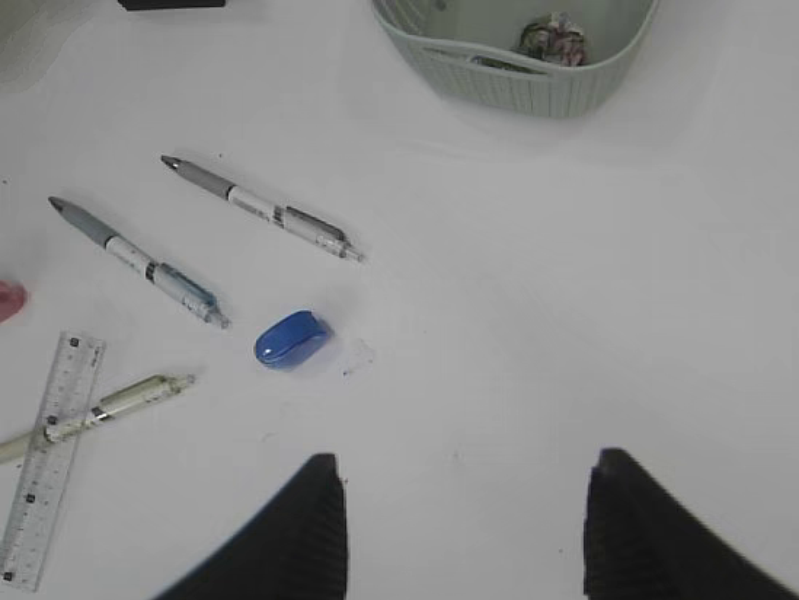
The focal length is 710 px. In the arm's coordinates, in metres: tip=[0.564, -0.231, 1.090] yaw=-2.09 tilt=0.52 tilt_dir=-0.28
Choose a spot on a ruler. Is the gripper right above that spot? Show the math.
Ruler: at (41, 466)
Spot straight below the gripper: (521, 401)
Gap right in the image ≈ -0.299 m
Gap up in the image ≈ -0.039 m
Image right, in the arm's axes = (cos(yaw), sin(yaw)) = (cos(-2.09), sin(-2.09)) = (-0.496, -0.868)
Image up, in the arm's axes = (-sin(yaw), cos(yaw)) = (0.868, -0.496)
Move = gap right × image right + gap up × image up = -0.299 × (-0.496, -0.868) + (-0.039) × (0.868, -0.496) = (0.114, 0.279) m
New position = tip + move = (0.564, -0.231) + (0.114, 0.279) = (0.678, 0.048) m
Distance to move = √(0.114² + 0.279²) = 0.301 m
Lined up (within 0.02 m)? 0.301 ≥ 0.02, so no
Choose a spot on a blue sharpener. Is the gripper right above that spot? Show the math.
Blue sharpener: at (293, 335)
Spot straight below the gripper: (521, 401)
Gap right in the image ≈ -0.130 m
Gap up in the image ≈ 0.040 m
Image right, in the arm's axes = (cos(yaw), sin(yaw)) = (cos(-2.09), sin(-2.09)) = (-0.496, -0.868)
Image up, in the arm's axes = (-sin(yaw), cos(yaw)) = (0.868, -0.496)
Move = gap right × image right + gap up × image up = -0.130 × (-0.496, -0.868) + 0.040 × (0.868, -0.496) = (0.099, 0.093) m
New position = tip + move = (0.564, -0.231) + (0.099, 0.093) = (0.663, -0.138) m
Distance to move = √(0.099² + 0.093²) = 0.136 m
Lined up (within 0.02 m)? 0.136 ≥ 0.02, so no
